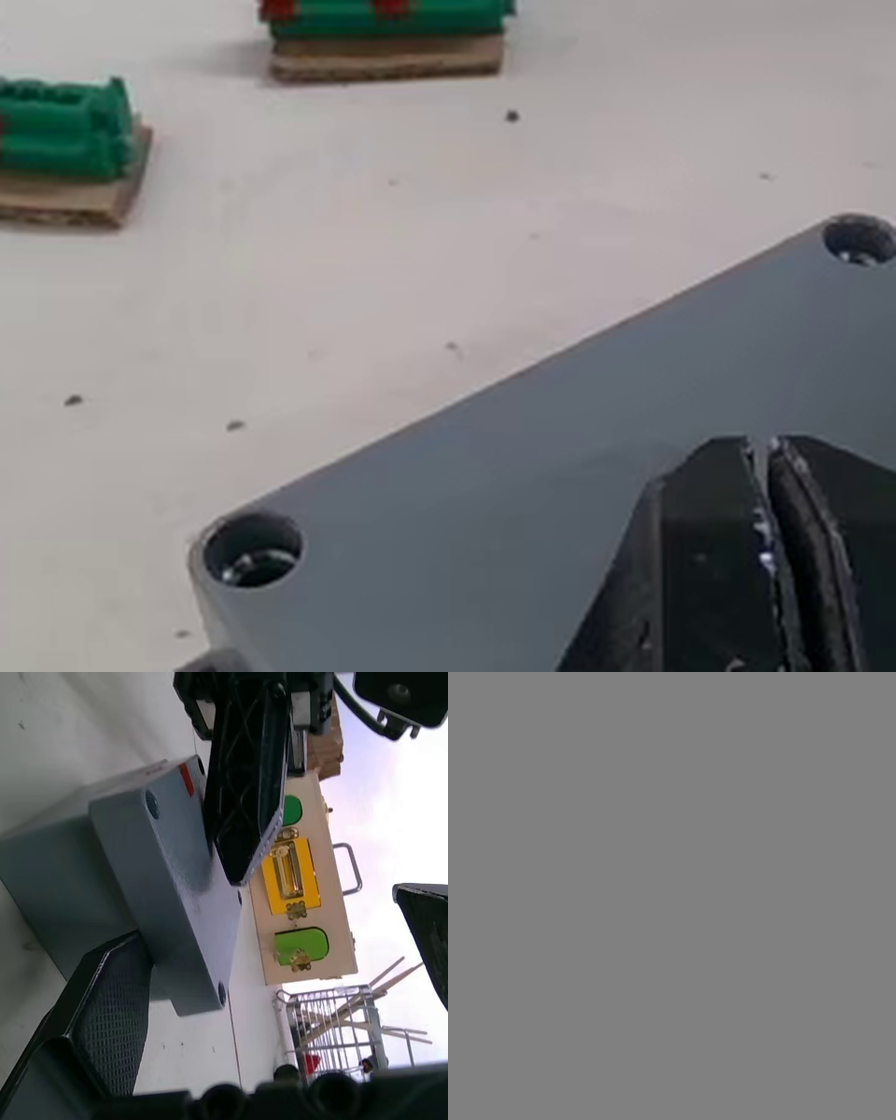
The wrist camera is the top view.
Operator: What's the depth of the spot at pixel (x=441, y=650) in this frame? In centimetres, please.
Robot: 10.1 centimetres or so.
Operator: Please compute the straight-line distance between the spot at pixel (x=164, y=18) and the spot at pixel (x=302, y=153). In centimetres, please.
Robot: ~5.5 centimetres
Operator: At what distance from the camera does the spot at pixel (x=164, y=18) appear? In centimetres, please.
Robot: 27.1 centimetres from the camera.
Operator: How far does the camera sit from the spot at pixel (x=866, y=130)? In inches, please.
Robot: Estimated at 9.4 inches.
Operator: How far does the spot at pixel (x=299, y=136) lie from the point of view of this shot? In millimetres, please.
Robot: Depth: 241 millimetres.
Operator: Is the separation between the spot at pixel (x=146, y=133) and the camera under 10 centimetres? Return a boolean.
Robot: false
